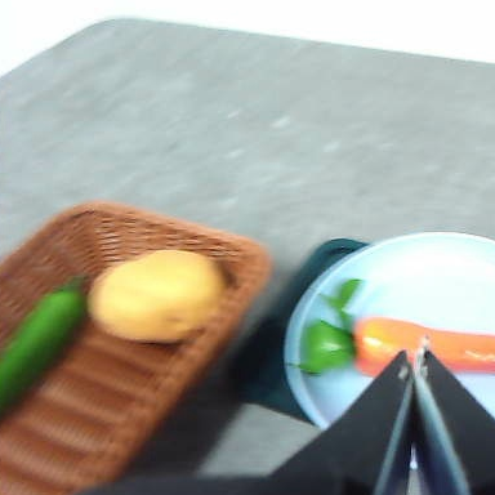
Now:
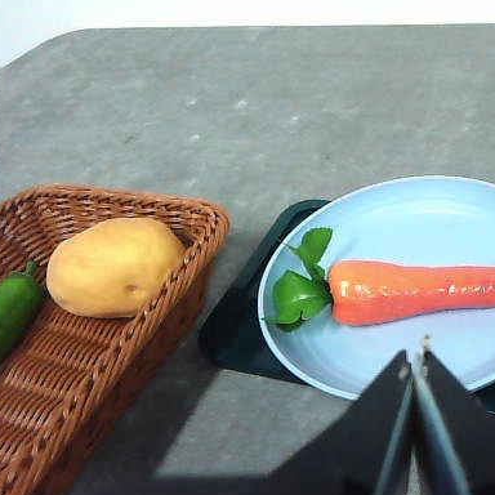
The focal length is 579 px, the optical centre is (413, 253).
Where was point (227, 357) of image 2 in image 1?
[252, 392]
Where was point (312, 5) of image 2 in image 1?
[356, 27]
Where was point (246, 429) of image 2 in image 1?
[270, 466]
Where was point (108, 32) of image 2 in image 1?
[153, 25]
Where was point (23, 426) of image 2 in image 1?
[69, 442]
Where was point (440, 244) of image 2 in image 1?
[461, 302]
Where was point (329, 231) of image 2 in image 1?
[361, 281]
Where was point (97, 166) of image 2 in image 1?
[138, 174]
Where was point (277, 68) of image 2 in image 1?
[317, 89]
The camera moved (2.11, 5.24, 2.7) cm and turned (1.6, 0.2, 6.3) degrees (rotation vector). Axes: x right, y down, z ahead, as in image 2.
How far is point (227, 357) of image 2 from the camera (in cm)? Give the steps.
Same point in image 1: (252, 392)
Lens distortion: small
Without the rotation = (252, 392) rotated by (-1.6, -0.2, -6.3) degrees = (266, 426)
Disparity in y = 426 - 357 = 69 px
Pixels from centre = 426 - 253 = 173 px
Depth = (focal length * move down - pixels from centre * move ahead) / disparity = (579 * 5.24 - 173 * 2.7) / 69 = (3033.96 - 467.1) / 69 = 2566.86 / 69 = 37.2 cm
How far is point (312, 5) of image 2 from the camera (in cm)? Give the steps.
Same point in image 1: (356, 27)
Lens distortion: small
Without the rotation = (356, 27) rotated by (-1.6, -0.2, -6.3) degrees = (331, 53)
Disparity in y = 53 - 5 = 48 px
Pixels from centre = 53 - 253 = -200 px
Depth = (focal length * move down - pixels from centre * move ahead) / disparity = (579 * 5.24 - (-200) * 2.7) / 48 = (3033.96 - (-540)) / 48 = 3573.96 / 48 = 74.5 cm
